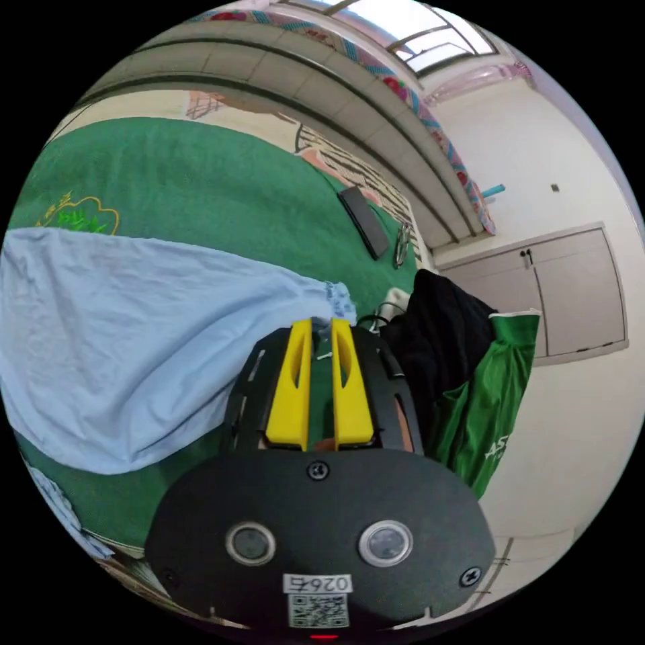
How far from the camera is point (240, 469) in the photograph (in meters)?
0.04

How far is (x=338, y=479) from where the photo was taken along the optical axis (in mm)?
43

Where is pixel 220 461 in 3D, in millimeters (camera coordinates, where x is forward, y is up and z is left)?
(45, -42, 32)

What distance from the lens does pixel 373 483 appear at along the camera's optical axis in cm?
4.2

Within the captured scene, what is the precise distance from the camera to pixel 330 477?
4.4 cm

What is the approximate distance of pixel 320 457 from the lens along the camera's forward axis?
0.05m

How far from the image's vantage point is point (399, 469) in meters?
0.04

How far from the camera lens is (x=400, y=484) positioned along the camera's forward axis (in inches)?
1.60

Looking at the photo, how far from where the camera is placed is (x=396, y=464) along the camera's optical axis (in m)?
0.05

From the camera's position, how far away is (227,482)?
40 millimetres
